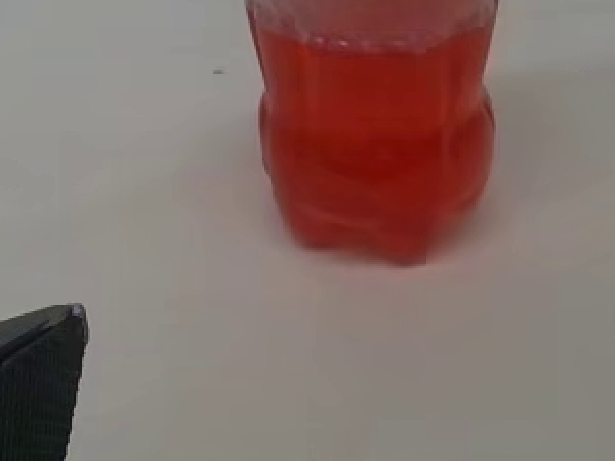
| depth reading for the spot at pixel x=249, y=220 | 232 mm. |
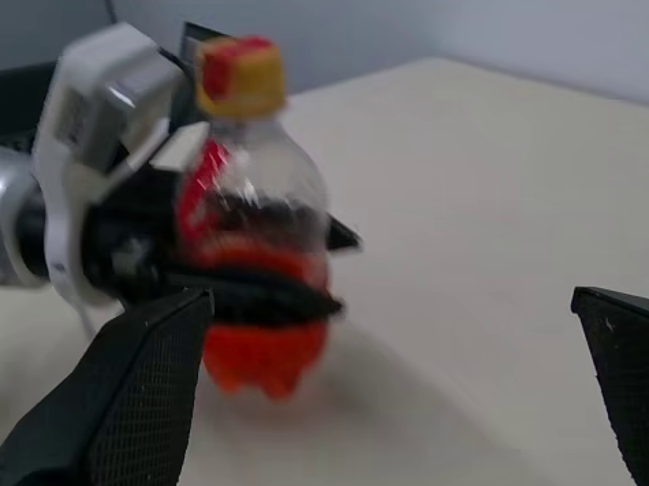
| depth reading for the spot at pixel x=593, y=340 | 95 mm. |
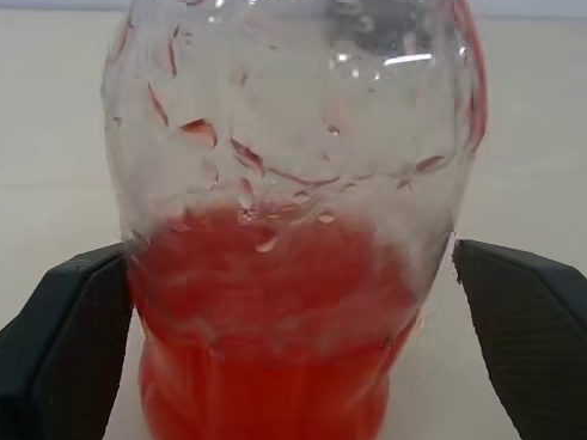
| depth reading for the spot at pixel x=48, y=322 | 63 mm. |
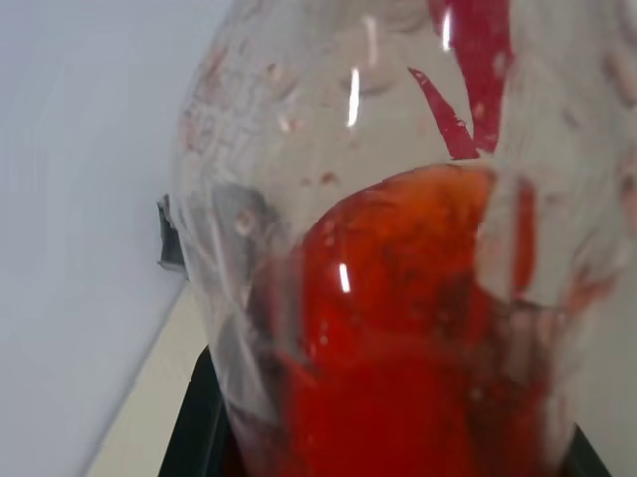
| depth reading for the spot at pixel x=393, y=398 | 68 mm. |
